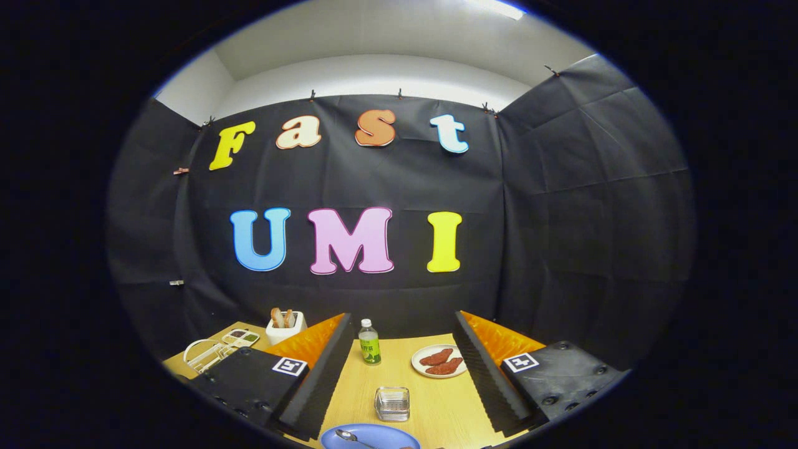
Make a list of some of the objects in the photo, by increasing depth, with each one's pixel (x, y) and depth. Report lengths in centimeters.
white square container: [275, 335]; 44.3 cm
green bottle: [368, 338]; 52.4 cm
brown meat piece: [439, 358]; 56.3 cm
blue letter: [242, 221]; 69.0 cm
yellow letter: [302, 131]; 78.2 cm
pink letter: [369, 234]; 81.3 cm
orange letter: [375, 130]; 86.3 cm
yellow letter: [444, 224]; 89.4 cm
blue letter: [447, 127]; 93.8 cm

